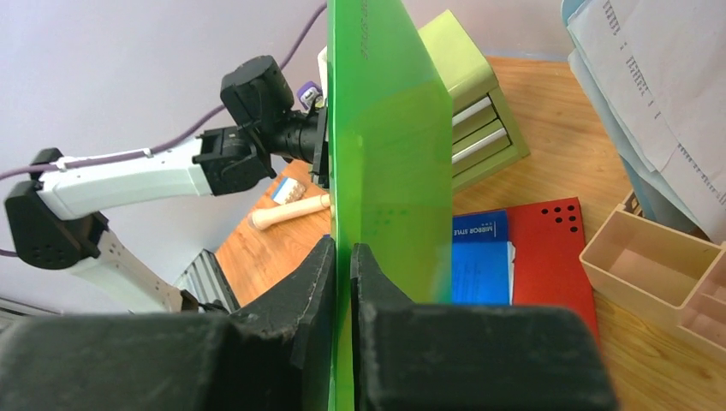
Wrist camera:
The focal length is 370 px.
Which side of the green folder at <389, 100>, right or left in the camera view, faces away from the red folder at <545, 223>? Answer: Left.
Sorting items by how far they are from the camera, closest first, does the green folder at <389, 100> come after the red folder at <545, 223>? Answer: No.
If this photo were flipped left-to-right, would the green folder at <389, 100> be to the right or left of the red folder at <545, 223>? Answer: Right.
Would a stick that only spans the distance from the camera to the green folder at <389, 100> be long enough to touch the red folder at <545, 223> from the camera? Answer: No.
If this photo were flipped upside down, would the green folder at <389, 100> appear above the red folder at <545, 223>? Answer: No.
